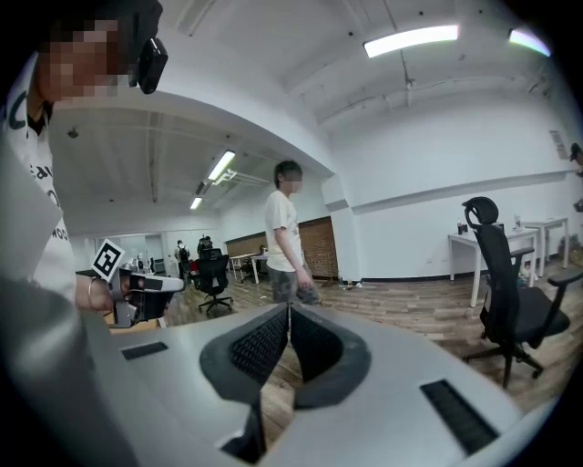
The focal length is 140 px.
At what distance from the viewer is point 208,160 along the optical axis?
293.7cm

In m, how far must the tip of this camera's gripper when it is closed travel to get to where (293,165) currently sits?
1.095

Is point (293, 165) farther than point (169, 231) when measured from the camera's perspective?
No

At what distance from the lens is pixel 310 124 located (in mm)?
1921

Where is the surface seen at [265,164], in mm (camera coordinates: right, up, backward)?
(-684, 1957, -3484)

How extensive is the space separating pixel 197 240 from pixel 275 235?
18.887ft

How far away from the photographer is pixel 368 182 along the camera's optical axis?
2.153 meters

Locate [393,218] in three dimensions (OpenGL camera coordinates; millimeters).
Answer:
(1775, 305, -2031)

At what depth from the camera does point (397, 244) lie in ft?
6.634

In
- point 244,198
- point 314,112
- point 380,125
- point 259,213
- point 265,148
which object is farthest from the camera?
point 244,198

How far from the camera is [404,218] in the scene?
75.27 inches

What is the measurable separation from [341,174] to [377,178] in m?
0.684

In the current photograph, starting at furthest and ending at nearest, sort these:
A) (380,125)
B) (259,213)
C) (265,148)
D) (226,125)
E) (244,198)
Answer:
(244,198) > (259,213) > (265,148) > (380,125) > (226,125)

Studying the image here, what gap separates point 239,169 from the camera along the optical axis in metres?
3.455

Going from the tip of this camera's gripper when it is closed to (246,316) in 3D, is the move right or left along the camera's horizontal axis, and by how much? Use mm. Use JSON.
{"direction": "left", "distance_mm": 25}

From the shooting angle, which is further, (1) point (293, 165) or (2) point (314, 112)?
(2) point (314, 112)

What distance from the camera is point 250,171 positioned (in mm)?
3660

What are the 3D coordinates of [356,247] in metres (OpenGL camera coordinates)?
(1.199, -0.208, -2.352)

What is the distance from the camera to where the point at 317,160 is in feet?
6.186

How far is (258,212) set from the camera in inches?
164.96

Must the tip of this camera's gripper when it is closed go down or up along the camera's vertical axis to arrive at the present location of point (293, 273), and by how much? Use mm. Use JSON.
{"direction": "down", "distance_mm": 209}

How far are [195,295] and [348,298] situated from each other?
337.2 cm

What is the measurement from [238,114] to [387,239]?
271.0 centimetres

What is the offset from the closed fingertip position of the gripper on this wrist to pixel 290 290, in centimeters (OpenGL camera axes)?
(0.4, -33.7, -84.3)

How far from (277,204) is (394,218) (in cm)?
216.5

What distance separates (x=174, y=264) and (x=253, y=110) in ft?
18.401
